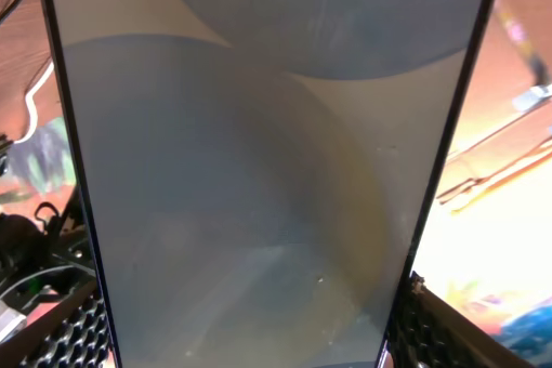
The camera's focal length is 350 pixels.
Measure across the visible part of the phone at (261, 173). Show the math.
Actual span ≈ 7.3 cm
Endpoints: (77, 173), (438, 173)
Span in the image = 438 − 77 = 361 px
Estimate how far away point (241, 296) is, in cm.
8.3
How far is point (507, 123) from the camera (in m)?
0.86
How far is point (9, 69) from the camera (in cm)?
41.6
